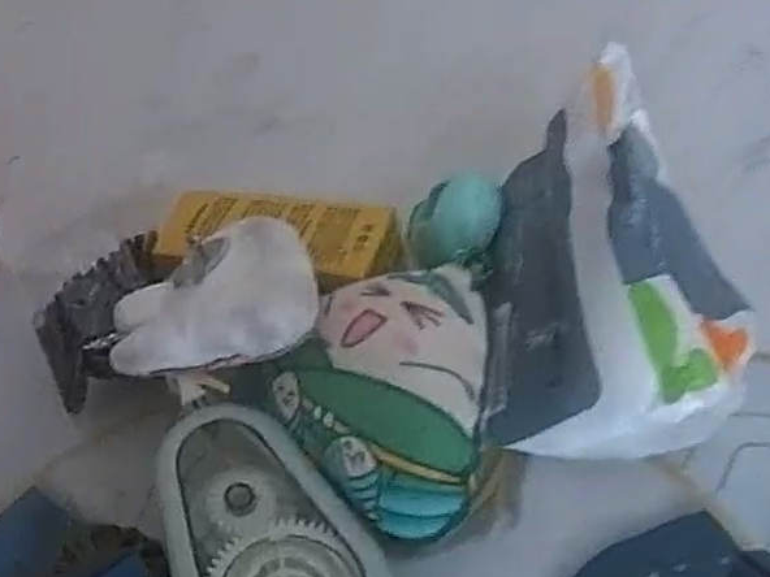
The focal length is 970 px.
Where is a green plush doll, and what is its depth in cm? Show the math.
Position in the image: (398, 399)
Opposite edges: (323, 471), (486, 323)
Size in pixels = sqrt((486 - 323)^2 + (471 - 323)^2) = 220 px
True size ≈ 5.4 cm
Depth = focal length * true size / size in pixels = 970 * 5.4 / 220 = 23.8 cm
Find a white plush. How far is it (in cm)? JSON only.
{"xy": [229, 308], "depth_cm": 23.6}
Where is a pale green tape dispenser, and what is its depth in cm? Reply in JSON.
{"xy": [268, 568], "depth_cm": 22.4}
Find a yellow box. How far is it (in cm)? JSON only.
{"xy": [354, 241], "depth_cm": 27.9}
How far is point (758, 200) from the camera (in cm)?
31.8
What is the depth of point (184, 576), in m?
0.219
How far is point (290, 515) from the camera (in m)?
0.231
